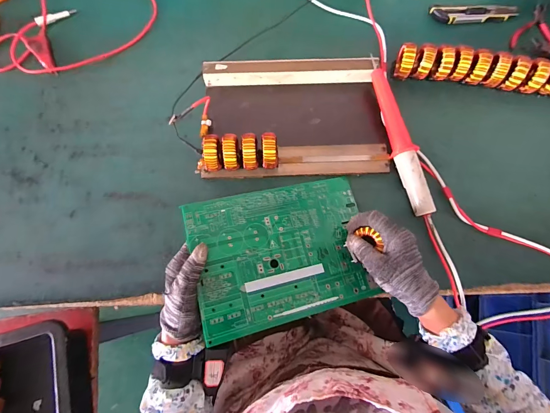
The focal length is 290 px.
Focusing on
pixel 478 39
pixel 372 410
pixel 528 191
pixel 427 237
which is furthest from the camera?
pixel 478 39

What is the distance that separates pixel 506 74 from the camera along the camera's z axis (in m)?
0.467

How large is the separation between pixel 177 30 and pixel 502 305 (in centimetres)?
96.4

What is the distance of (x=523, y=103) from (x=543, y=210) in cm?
18.6

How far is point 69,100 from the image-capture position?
0.496 meters

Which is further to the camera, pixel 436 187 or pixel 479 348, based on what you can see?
pixel 436 187

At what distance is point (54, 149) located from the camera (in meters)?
0.471

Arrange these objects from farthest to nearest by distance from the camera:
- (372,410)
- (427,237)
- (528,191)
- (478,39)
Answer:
1. (478,39)
2. (528,191)
3. (427,237)
4. (372,410)

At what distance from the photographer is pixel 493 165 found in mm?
491

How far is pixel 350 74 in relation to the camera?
48.2 cm

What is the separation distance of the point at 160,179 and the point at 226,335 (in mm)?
262

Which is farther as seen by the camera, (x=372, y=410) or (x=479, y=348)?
(x=479, y=348)

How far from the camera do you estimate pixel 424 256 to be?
429mm

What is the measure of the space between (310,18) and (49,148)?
20.08 inches

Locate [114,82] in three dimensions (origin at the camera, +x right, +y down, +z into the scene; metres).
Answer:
(-0.281, -0.216, 0.503)

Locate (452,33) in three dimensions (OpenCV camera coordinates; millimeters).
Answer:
(330, -321, 534)

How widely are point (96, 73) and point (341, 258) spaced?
0.525 metres

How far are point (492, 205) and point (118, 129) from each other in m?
0.639

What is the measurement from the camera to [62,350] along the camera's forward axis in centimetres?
35.5

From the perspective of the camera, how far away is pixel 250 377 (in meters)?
0.467

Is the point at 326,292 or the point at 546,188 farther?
the point at 546,188

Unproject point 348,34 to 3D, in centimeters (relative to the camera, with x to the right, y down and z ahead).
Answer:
(13.6, -32.0, 53.5)

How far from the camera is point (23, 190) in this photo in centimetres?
45.3
